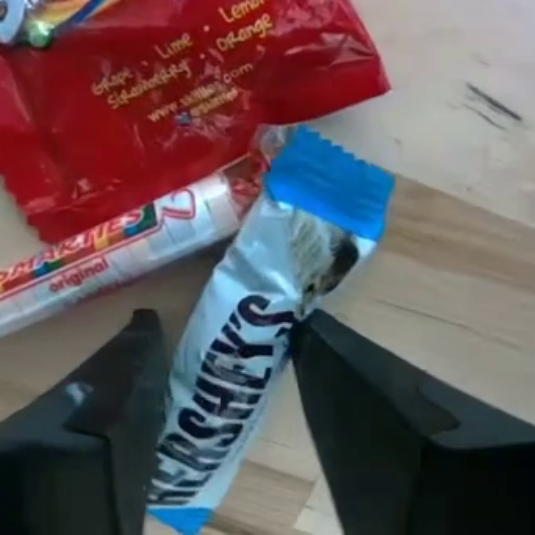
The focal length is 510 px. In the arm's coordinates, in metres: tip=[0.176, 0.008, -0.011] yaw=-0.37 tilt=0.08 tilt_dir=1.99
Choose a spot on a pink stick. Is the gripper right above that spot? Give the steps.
Pink stick: at (94, 262)
Going straight down, the gripper lands at: (242, 337)
Offset right in the image ≈ -0.029 m
Offset up in the image ≈ 0.019 m
Image right, in the arm's axes = (cos(yaw), sin(yaw)) = (cos(-0.37), sin(-0.37)) = (0.932, -0.362)
Image up, in the arm's axes = (-sin(yaw), cos(yaw)) = (0.362, 0.932)
Move = offset right * image right + offset up * image up = -0.029 * (0.932, -0.362) + 0.019 * (0.362, 0.932) = (-0.020, 0.028) m
Goal = tip + move = (0.176, 0.008) + (-0.020, 0.028) = (0.156, 0.036) m
Length of the move = sqrt((-0.020)^2 + 0.028^2) = 0.034 m
Lined up (within 0.02 m)? 0.034 >= 0.02, so no
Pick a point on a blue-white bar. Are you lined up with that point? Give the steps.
Blue-white bar: at (235, 369)
Going straight down, the gripper lands at: (242, 337)
Offset right in the image ≈ -0.002 m
Offset up in the image ≈ 0.002 m
Image right, in the arm's axes = (cos(yaw), sin(yaw)) = (cos(-0.37), sin(-0.37)) = (0.932, -0.362)
Image up, in the arm's axes = (-sin(yaw), cos(yaw)) = (0.362, 0.932)
Move = offset right * image right + offset up * image up = -0.002 * (0.932, -0.362) + 0.002 * (0.362, 0.932) = (-0.001, 0.003) m
Goal = tip + move = (0.176, 0.008) + (-0.001, 0.003) = (0.175, 0.011) m
Length of the move = sqrt((-0.001)^2 + 0.003^2) = 0.003 m
Lined up (within 0.02 m)? 0.003 < 0.02, so yes
